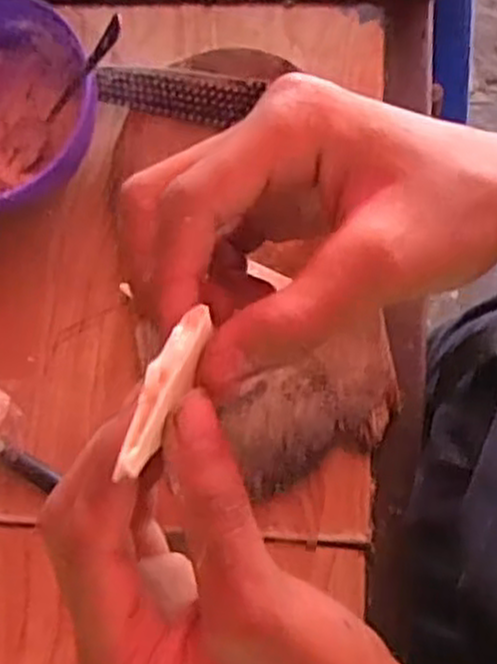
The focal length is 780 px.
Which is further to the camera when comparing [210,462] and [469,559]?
[469,559]

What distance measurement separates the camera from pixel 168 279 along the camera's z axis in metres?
0.215

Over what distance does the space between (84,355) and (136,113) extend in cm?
18.1

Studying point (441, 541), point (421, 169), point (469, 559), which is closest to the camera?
point (421, 169)

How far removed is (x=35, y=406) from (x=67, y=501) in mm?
376

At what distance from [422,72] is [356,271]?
0.430 metres

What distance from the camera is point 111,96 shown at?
593mm

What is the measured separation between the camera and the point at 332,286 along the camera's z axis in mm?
209

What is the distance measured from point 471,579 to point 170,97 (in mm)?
403

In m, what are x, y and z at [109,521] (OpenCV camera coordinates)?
(-0.036, 0.049, 0.204)

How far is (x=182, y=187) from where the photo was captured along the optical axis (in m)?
0.216

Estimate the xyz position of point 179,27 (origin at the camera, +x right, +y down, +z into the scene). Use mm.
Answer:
(-53, -234, 616)

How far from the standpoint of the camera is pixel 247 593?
0.198 metres

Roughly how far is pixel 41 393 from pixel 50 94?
226mm

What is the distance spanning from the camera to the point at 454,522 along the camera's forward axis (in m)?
0.400

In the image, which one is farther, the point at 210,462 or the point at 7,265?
the point at 7,265

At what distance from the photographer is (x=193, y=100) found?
0.575m

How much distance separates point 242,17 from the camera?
23.94 inches

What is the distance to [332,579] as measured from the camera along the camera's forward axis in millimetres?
503

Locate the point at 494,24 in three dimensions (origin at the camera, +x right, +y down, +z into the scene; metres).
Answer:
(0.499, -0.621, 1.578)

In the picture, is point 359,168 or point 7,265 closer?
point 359,168

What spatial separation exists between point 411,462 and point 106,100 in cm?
34.6

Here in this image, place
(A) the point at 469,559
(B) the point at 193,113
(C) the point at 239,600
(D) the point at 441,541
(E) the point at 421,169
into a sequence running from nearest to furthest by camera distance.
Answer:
(C) the point at 239,600 < (E) the point at 421,169 < (A) the point at 469,559 < (D) the point at 441,541 < (B) the point at 193,113
